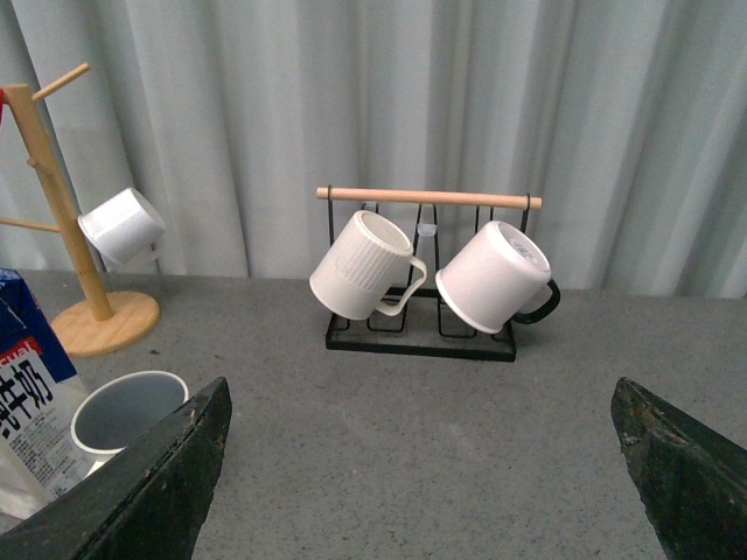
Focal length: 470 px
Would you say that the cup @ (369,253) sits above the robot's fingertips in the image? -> Yes.
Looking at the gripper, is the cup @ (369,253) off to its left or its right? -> I'm going with left.
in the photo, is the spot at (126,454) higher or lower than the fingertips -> In the photo, the spot at (126,454) appears lower than the fingertips.
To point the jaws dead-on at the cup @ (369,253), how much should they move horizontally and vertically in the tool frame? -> You'd move 1.4 cm left and 14.0 cm down.
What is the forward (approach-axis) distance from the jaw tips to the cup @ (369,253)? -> Still 35.1 cm.
